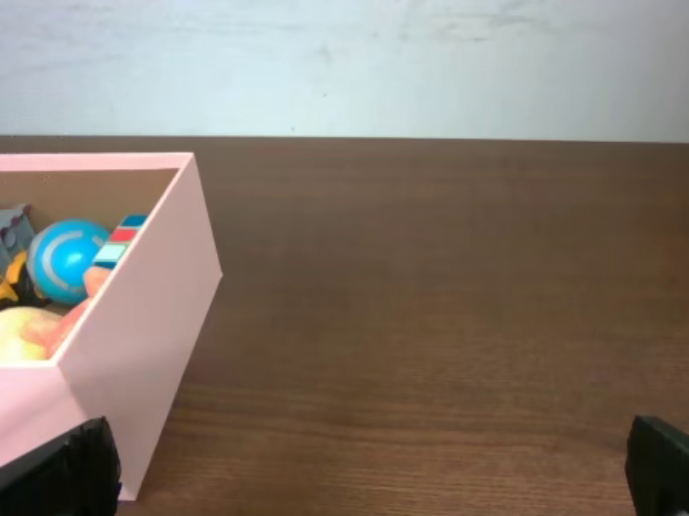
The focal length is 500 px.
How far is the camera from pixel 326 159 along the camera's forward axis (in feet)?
1.84

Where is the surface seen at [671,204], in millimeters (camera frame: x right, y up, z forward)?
(313, 52, 466)

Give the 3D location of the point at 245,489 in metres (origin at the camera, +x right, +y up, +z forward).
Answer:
(-0.050, -0.118, 0.254)

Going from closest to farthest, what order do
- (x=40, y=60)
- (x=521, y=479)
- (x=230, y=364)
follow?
(x=521, y=479)
(x=230, y=364)
(x=40, y=60)

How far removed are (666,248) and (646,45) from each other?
25.0 centimetres

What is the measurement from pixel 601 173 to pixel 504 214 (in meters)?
0.15

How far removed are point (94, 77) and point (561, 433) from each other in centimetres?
62.0

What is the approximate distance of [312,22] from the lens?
0.55 meters

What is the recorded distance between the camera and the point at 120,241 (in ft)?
1.12

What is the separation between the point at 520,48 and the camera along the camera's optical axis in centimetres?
53.7

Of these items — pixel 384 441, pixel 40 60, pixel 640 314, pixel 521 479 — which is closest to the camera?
pixel 521 479

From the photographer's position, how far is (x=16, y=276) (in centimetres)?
34.1

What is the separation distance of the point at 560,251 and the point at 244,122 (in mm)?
403

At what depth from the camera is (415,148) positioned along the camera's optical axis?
57.8cm

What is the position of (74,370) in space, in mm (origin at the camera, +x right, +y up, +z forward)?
(-111, -46, 208)

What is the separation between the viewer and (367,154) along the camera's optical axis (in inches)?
22.44

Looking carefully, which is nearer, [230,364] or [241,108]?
[230,364]

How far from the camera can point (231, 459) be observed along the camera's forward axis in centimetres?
26.8

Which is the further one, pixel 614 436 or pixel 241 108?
pixel 241 108

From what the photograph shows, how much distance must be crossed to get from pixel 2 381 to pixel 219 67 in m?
0.47

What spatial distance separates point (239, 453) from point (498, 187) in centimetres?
36.0

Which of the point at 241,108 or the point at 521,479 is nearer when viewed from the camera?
the point at 521,479

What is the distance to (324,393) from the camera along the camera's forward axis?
11.89 inches
